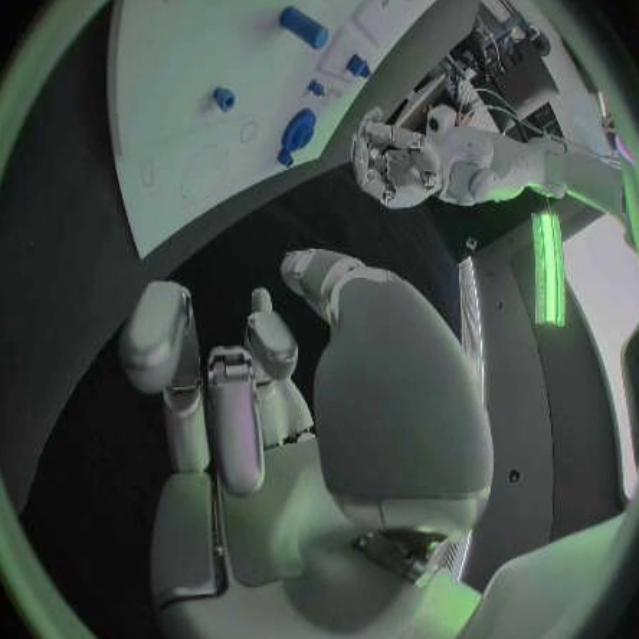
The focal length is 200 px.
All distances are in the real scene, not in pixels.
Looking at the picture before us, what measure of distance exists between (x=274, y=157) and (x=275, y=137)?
3.9 centimetres

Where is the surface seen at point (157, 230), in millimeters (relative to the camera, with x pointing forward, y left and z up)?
(156, 171, 77)

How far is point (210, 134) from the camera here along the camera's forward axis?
13.4cm

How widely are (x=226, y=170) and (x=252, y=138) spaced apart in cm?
4.3

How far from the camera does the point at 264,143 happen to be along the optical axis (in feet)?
0.686

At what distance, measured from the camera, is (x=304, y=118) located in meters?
0.216

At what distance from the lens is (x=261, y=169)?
25.1 centimetres

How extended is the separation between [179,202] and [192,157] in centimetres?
4.5

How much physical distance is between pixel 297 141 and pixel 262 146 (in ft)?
0.187

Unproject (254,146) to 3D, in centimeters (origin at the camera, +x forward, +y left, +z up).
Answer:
(19.8, 8.0, 17.4)

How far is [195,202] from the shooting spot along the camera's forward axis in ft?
0.601

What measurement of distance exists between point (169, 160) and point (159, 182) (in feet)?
0.061

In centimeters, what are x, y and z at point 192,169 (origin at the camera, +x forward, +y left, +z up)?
(14.5, 12.4, 12.0)

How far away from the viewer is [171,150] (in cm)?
10.9

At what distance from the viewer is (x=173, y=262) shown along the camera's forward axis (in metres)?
0.239

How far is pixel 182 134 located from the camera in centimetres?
10.6

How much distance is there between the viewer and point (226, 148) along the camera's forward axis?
166 millimetres
